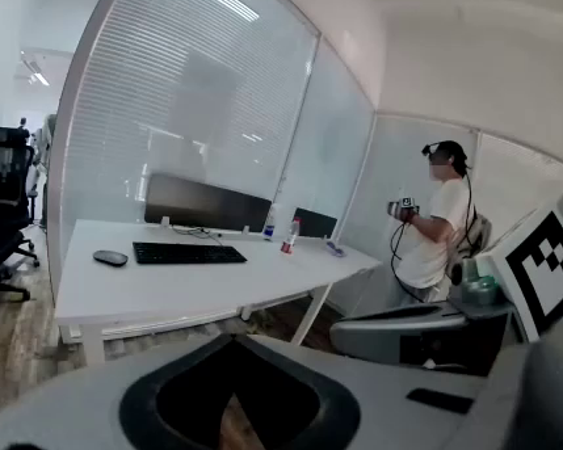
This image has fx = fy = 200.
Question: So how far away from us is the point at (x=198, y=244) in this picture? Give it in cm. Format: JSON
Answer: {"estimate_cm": 81.5}

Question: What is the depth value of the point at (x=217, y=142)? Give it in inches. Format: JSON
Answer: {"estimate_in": 38.3}

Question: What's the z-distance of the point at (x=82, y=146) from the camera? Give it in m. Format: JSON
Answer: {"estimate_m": 0.512}

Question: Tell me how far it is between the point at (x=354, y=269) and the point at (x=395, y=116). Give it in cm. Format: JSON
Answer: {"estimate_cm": 196.7}

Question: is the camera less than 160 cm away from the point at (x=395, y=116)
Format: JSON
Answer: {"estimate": false}

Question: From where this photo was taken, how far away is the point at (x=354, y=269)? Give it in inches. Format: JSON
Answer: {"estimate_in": 54.3}

